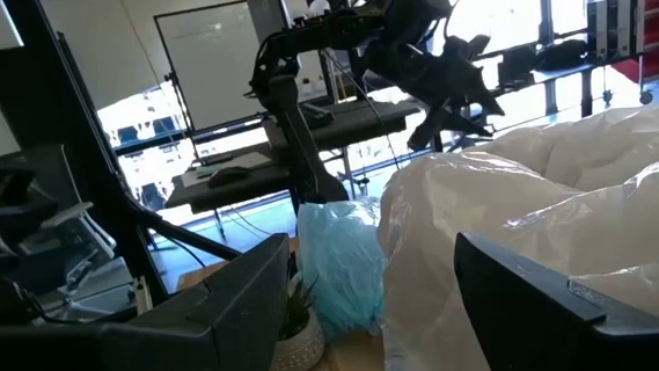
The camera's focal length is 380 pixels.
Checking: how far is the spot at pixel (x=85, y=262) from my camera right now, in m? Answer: 2.187
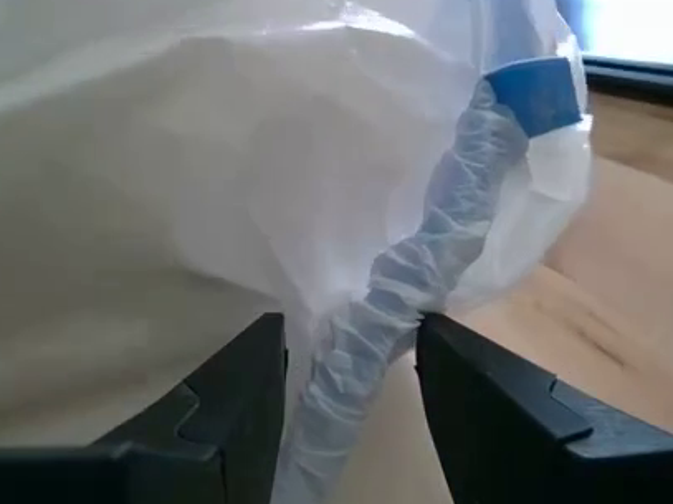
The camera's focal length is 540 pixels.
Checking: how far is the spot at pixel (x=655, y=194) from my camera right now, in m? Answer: 0.339
